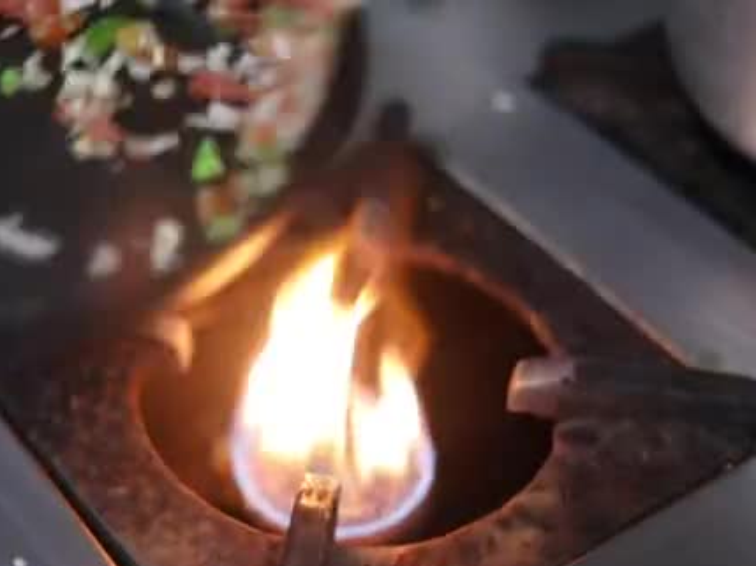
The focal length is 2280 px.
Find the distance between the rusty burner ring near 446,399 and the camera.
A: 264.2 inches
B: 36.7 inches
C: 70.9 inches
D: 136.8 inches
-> B: 36.7 inches
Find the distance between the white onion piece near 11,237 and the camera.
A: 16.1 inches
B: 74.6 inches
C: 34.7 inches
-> C: 34.7 inches
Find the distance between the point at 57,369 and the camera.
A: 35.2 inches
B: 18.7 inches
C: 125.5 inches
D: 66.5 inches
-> A: 35.2 inches
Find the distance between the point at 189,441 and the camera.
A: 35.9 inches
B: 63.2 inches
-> A: 35.9 inches
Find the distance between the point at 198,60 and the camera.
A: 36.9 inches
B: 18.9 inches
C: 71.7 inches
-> A: 36.9 inches
